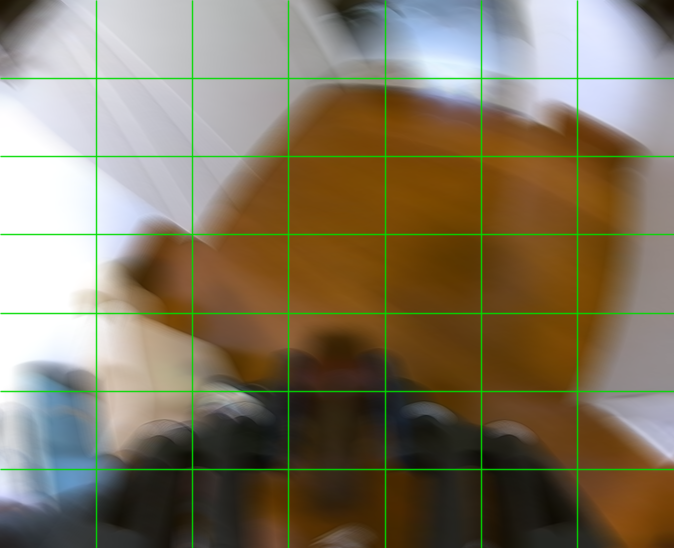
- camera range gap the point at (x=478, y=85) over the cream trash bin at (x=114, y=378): 19.4 cm.
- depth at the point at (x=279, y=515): 34.7 cm.
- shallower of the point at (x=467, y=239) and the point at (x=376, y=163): The point at (x=467, y=239).
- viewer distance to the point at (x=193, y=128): 58.0 cm.
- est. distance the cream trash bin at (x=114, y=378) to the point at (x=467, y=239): 74.8 cm.
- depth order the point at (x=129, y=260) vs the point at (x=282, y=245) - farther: The point at (x=129, y=260).
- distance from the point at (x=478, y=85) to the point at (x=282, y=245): 74.4 cm.
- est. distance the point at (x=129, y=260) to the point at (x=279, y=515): 93.5 cm.
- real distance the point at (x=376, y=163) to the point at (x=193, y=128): 48.7 cm.
